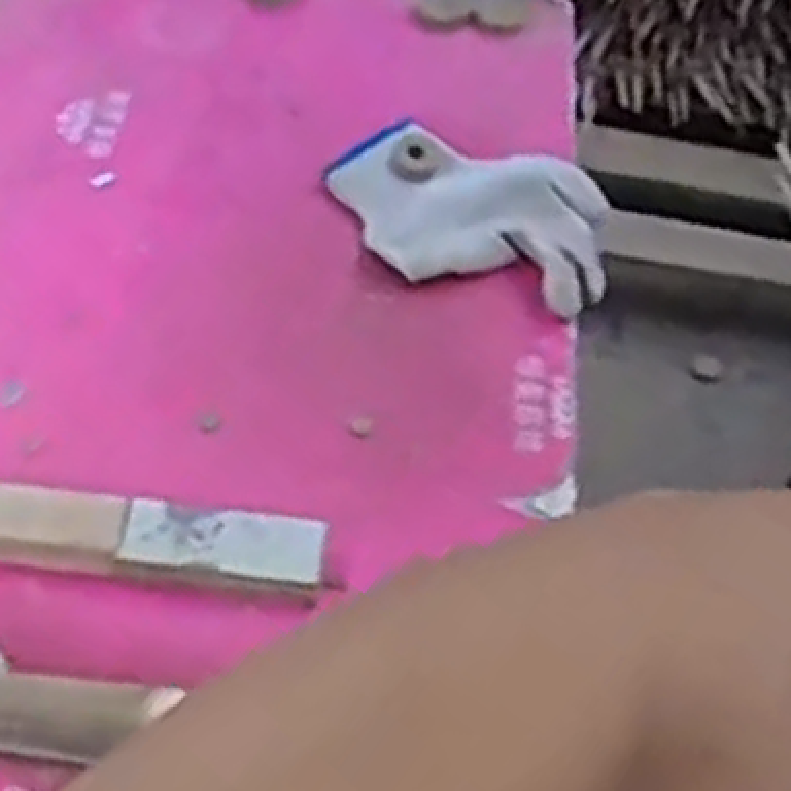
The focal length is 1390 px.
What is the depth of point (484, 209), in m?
0.709
